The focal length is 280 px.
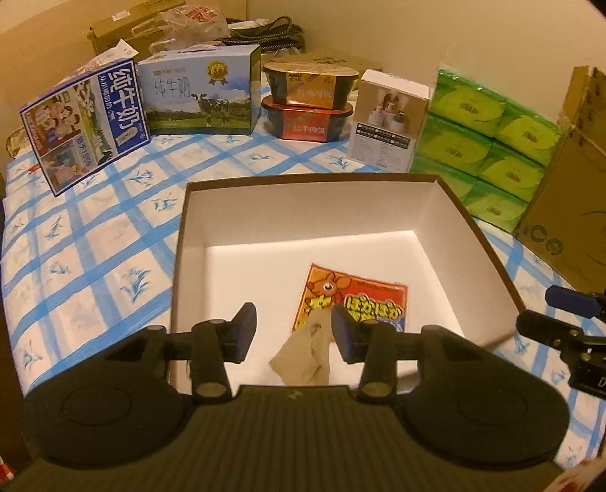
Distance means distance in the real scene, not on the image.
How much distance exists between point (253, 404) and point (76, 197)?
2.032ft

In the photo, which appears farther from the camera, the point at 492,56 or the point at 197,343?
the point at 492,56

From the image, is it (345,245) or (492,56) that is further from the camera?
(492,56)

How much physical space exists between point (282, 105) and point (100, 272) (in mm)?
485

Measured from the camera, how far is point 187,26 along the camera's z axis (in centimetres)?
75.5

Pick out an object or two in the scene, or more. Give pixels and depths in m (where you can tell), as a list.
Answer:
- beige stocking [307, 355]: 0.290 m
- large cardboard box [576, 212]
- white carton [390, 121]: 0.484 m
- orange heat-pad packet [364, 299]: 0.356 m

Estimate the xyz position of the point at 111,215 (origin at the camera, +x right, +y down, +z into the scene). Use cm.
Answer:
(-33.0, -4.5, 43.2)

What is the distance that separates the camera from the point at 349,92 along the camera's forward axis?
537 millimetres

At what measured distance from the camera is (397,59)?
2.987ft

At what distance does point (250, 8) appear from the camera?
119.7cm

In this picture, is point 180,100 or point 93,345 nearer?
point 93,345

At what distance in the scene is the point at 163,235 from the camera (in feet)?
1.340

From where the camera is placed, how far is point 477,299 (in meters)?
0.300

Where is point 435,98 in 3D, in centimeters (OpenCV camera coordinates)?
(23.8, -24.0, 39.3)

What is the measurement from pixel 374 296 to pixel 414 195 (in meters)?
0.157

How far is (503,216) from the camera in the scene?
1.486 feet

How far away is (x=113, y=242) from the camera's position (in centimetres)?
39.3

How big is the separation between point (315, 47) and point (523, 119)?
1103 mm
